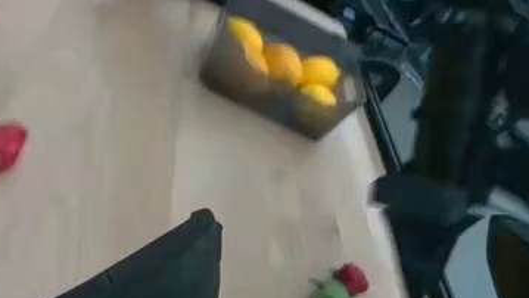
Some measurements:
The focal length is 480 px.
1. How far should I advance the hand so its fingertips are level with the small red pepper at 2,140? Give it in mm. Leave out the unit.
213
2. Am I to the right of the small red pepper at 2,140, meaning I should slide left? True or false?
True.
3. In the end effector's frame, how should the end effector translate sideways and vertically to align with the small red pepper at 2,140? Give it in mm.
left: 225; down: 53
